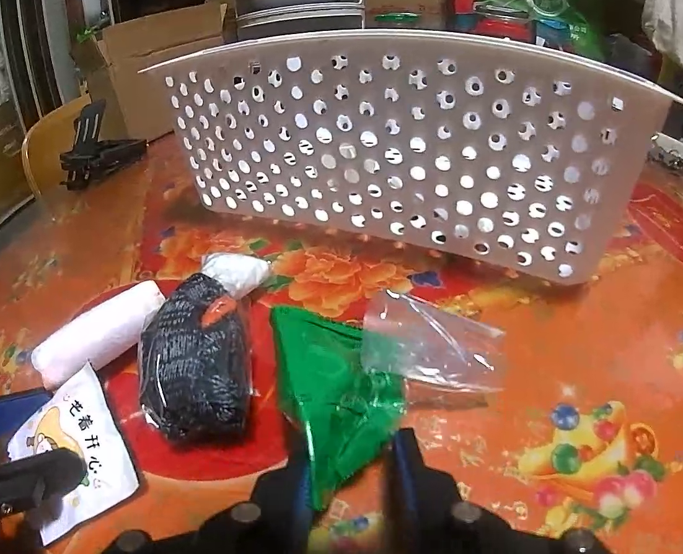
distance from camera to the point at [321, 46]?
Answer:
14.6 centimetres.
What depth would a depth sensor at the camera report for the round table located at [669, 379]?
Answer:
13.7 centimetres.
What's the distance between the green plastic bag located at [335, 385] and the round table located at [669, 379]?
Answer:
17.3 centimetres.
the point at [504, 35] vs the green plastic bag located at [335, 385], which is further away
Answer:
The point at [504, 35].
